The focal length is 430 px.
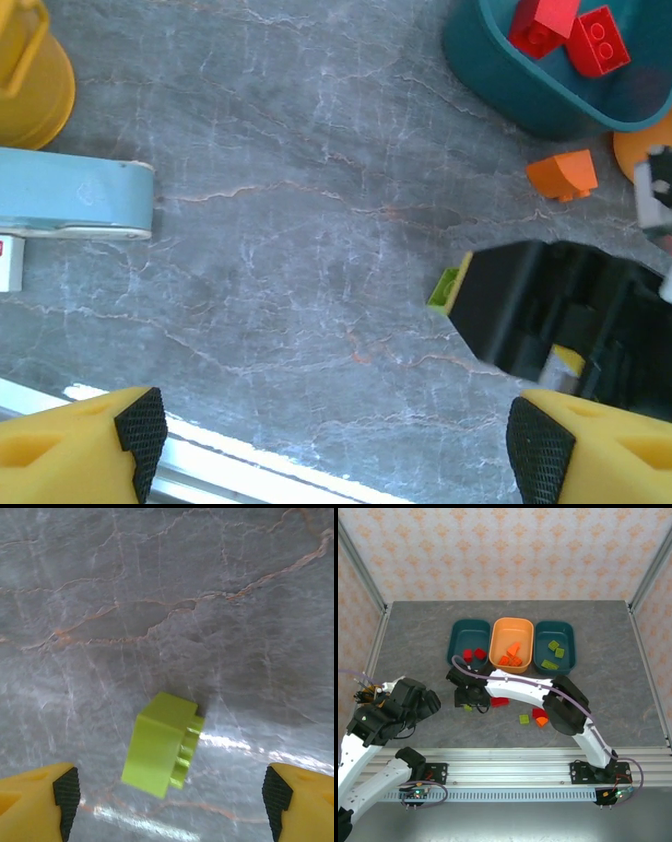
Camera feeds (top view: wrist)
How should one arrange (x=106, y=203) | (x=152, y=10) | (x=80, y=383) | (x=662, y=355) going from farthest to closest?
(x=152, y=10) → (x=80, y=383) → (x=106, y=203) → (x=662, y=355)

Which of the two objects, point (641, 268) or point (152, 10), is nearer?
point (641, 268)

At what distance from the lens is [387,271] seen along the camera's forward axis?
0.972 ft

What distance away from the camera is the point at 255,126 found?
27.9 centimetres

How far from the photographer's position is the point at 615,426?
2.87 inches

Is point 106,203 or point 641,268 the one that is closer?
point 641,268

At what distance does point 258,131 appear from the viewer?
0.916 ft

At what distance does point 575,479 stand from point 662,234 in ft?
0.542

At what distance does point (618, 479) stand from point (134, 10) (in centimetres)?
31.9

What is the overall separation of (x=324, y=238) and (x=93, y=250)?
0.140m

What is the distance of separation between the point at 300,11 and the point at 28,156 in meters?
0.195

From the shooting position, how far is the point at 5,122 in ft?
0.655

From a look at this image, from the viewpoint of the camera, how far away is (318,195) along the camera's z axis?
0.942 ft

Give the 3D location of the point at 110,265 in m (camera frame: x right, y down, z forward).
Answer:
(-0.132, 0.008, 0.250)

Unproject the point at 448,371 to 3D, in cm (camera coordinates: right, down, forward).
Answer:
(7.9, 8.4, 30.3)

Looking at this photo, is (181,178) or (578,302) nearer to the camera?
(578,302)

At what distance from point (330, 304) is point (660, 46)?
0.311m

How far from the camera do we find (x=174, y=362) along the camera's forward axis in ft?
0.839

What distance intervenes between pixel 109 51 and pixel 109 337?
0.567ft

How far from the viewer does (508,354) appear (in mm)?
186

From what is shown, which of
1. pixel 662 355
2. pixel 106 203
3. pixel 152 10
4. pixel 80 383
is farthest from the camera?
pixel 152 10

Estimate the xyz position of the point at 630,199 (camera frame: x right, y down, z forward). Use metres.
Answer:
(0.246, -0.044, 0.359)

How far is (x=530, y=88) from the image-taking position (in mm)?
278
